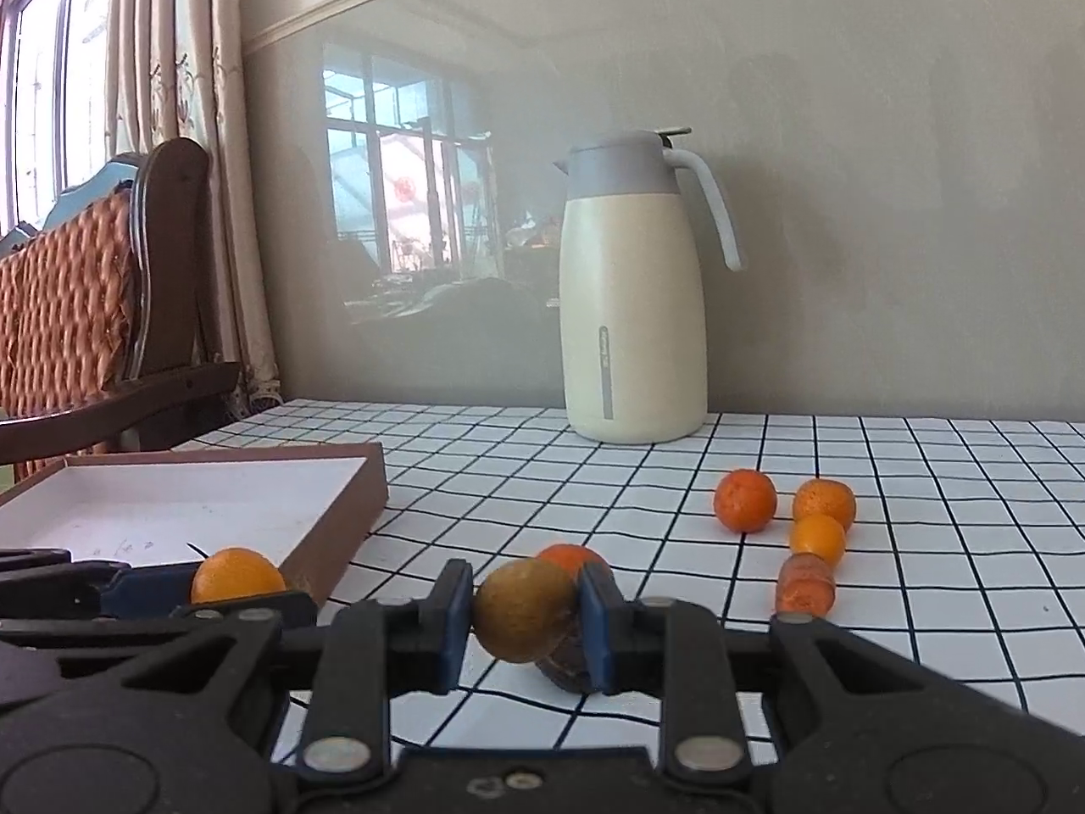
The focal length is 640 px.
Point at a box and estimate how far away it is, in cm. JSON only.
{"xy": [72, 509], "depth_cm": 46.3}
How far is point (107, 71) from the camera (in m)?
0.782
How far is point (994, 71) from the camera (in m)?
0.419
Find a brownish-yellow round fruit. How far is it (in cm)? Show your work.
Pixel: (524, 609)
Edges: (524, 560), (524, 662)
Span in the image = 662 − 560 = 102 px
Actual span ≈ 2.1 cm
Depth = focal length × actual span ÷ span in the image = 640 × 2.1 ÷ 102 = 13.2 cm
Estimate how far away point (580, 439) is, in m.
0.572
